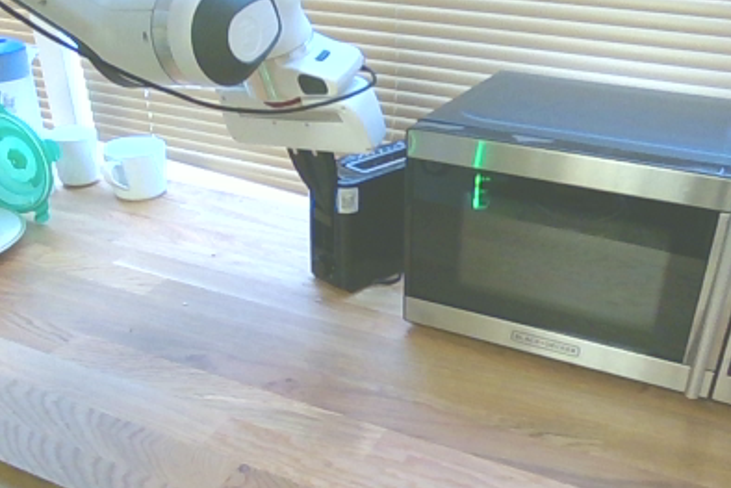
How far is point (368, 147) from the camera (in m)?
0.785
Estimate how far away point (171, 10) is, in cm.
62.6
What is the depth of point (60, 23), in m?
0.634
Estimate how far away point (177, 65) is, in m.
0.646
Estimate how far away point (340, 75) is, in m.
0.726
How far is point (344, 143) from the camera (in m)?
0.797
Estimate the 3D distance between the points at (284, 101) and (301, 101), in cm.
1.8
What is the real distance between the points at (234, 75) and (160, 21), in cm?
7.5
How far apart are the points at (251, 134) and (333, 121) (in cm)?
12.5
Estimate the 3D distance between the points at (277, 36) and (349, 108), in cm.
10.6
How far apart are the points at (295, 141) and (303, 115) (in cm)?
4.0
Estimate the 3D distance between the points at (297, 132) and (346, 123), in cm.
7.1
